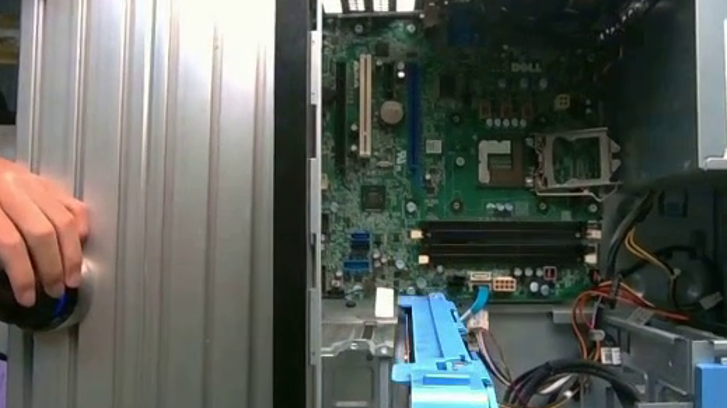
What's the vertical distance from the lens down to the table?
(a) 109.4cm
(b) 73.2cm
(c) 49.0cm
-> c
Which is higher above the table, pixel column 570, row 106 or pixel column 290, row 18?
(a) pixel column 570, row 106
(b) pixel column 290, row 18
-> b
